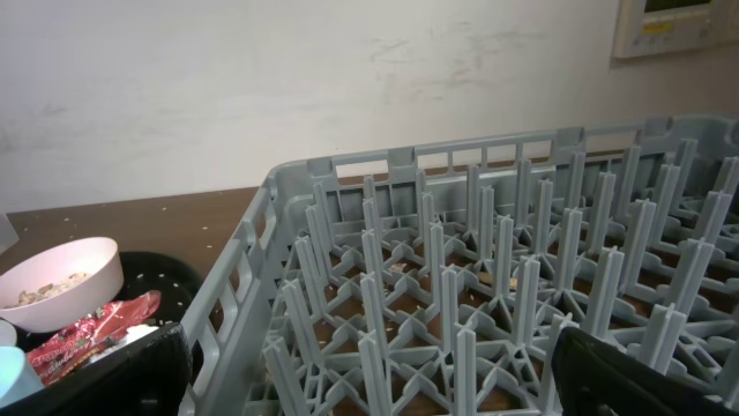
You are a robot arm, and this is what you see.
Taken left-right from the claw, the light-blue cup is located 20.5 cm to the left.
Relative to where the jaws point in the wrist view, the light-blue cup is 11.6 cm down.
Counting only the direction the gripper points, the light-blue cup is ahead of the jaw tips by 8.3 cm.
